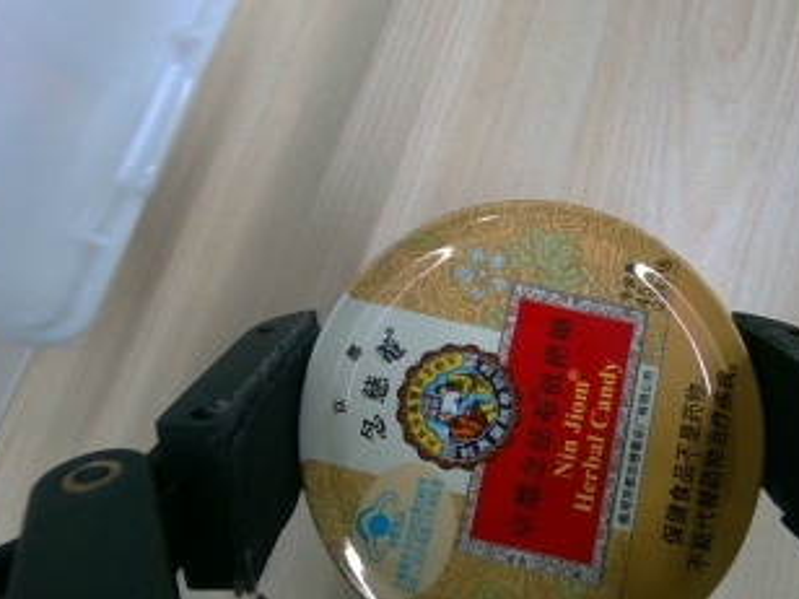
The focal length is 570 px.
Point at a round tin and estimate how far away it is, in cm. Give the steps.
Pixel: (530, 421)
Edges: (302, 411), (758, 411)
Size in the image = 758 − 302 = 456 px
Physical size ≈ 6.5 cm
Depth = focal length × physical size ÷ size in the image = 570 × 6.5 ÷ 456 = 8.1 cm
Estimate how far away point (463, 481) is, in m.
0.08
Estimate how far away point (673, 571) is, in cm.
7.7
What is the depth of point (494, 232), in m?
0.08
